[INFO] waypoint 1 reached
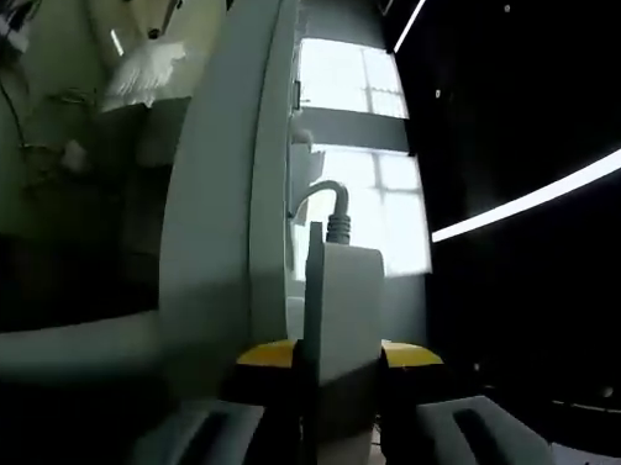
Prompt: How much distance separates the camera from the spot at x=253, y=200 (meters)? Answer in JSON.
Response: {"result_m": 0.19}

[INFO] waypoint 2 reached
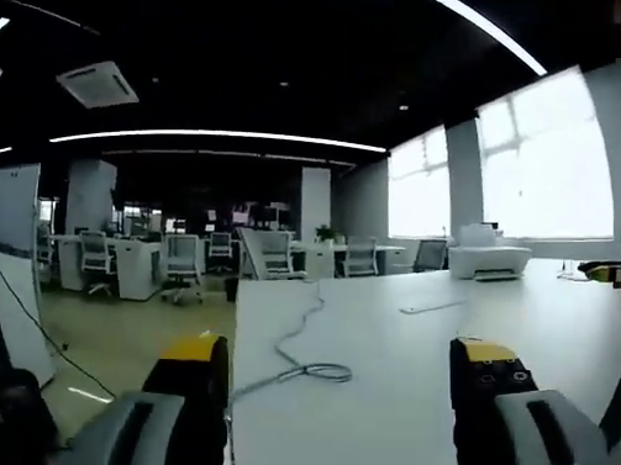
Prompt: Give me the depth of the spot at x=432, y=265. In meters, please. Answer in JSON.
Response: {"result_m": 2.75}

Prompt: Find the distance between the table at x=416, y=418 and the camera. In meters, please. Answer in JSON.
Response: {"result_m": 0.23}

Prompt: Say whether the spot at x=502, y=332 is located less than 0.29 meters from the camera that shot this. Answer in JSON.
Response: {"result": false}

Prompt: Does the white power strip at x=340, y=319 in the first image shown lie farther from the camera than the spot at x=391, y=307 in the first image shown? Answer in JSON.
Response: {"result": false}

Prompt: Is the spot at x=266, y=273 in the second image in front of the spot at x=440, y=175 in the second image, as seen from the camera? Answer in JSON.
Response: {"result": true}

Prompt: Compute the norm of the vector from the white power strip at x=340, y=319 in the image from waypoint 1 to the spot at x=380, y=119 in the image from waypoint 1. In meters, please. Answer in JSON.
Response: {"result_m": 3.94}

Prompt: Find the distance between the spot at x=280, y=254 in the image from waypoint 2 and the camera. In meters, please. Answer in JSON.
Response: {"result_m": 3.26}

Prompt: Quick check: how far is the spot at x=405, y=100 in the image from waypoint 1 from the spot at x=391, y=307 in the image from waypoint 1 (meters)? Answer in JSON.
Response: {"result_m": 3.25}

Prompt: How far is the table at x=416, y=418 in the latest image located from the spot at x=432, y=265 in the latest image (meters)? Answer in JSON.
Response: {"result_m": 2.84}

